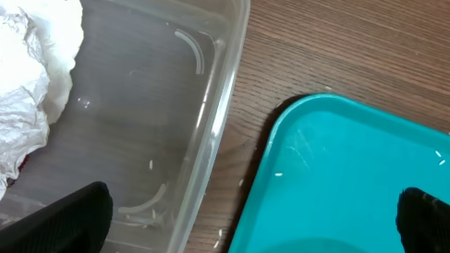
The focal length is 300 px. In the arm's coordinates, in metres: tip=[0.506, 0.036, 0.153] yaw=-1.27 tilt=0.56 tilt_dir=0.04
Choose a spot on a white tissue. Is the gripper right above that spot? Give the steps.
White tissue: pixel (19, 23)
Going straight down, the gripper lands at: (224, 149)
Offset right in the picture ≈ -0.131 m
Offset up in the picture ≈ 0.084 m
Picture right, in the arm's axes = (cos(yaw), sin(yaw)) = (cos(-1.27), sin(-1.27)) = (0.296, -0.955)
Picture up, in the arm's axes = (-sin(yaw), cos(yaw)) = (0.955, 0.296)
Move = offset right × picture right + offset up × picture up = -0.131 × (0.296, -0.955) + 0.084 × (0.955, 0.296) = (0.041, 0.150) m
Target = tip + move = (0.506, 0.036) + (0.041, 0.150) = (0.547, 0.186) m
Distance to move = √(0.041² + 0.150²) = 0.156 m
Lined up (within 0.02 m)? 0.156 ≥ 0.02, so no
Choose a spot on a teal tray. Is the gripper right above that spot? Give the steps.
Teal tray: pixel (348, 153)
Going straight down, the gripper lands at: (224, 149)
Offset right in the picture ≈ 0.108 m
Offset up in the picture ≈ -0.004 m
Picture right, in the arm's axes = (cos(yaw), sin(yaw)) = (cos(-1.27), sin(-1.27)) = (0.296, -0.955)
Picture up, in the arm's axes = (-sin(yaw), cos(yaw)) = (0.955, 0.296)
Move = offset right × picture right + offset up × picture up = 0.108 × (0.296, -0.955) + (-0.004) × (0.955, 0.296) = (0.028, -0.104) m
Target = tip + move = (0.506, 0.036) + (0.028, -0.104) = (0.534, -0.068) m
Distance to move = √(0.028² + (-0.104)²) = 0.108 m
Lined up (within 0.02 m)? 0.108 ≥ 0.02, so no
